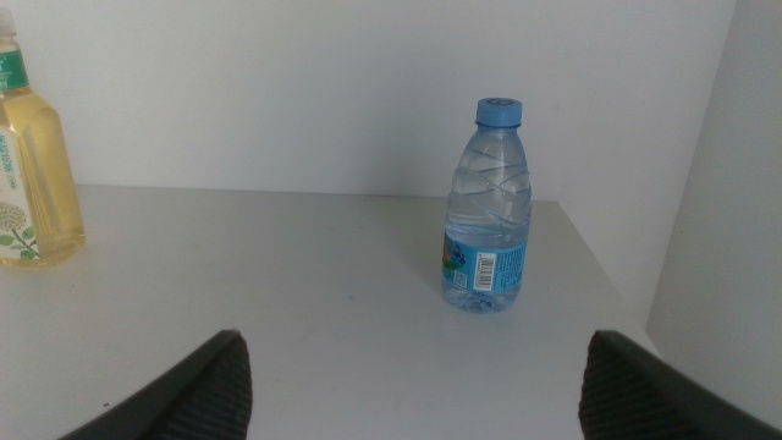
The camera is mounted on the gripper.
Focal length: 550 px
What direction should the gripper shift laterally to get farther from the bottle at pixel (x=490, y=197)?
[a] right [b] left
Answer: b
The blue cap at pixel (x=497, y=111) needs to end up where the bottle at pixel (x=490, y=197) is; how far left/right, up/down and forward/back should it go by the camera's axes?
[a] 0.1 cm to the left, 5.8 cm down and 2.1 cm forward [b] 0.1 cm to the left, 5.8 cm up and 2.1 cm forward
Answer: a
